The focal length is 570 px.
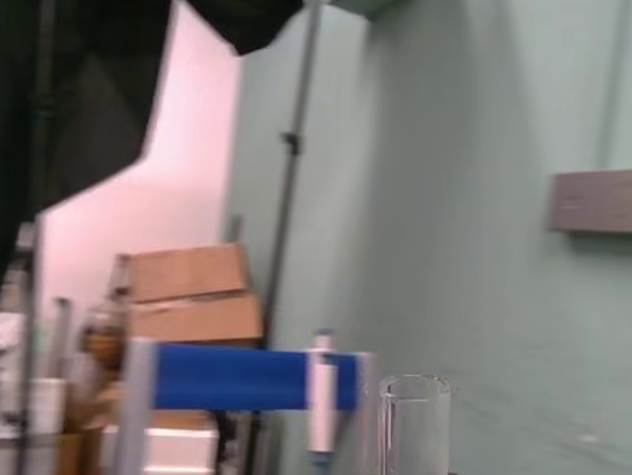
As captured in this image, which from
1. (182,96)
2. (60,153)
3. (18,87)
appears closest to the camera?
(18,87)

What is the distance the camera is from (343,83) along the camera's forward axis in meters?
1.690

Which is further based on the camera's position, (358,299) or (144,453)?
(358,299)

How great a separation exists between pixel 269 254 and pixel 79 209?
97.8cm

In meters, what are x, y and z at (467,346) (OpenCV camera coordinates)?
(0.279, 0.201, 1.023)

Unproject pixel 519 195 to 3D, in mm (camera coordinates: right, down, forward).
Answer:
(349, -73, 962)

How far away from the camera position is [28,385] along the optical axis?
42.86 inches

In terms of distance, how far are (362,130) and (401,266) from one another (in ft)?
1.463

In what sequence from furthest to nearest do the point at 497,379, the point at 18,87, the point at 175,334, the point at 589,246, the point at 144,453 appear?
the point at 175,334 > the point at 18,87 > the point at 497,379 > the point at 589,246 > the point at 144,453

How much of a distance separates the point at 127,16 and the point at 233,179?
54.91 inches

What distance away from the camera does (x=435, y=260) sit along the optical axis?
115.7 cm

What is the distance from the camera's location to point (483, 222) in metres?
1.040

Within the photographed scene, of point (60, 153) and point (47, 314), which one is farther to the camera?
point (47, 314)

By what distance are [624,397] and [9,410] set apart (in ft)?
3.968

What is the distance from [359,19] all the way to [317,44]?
293 mm

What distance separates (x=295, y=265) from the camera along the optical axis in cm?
183.2

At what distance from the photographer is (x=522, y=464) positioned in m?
0.855

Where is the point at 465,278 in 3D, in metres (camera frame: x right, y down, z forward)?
(0.283, 0.077, 1.059)

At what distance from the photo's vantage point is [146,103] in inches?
51.21

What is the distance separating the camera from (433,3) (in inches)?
51.57

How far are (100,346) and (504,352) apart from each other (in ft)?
5.357

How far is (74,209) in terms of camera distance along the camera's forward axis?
2.561m

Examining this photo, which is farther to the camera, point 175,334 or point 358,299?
point 175,334
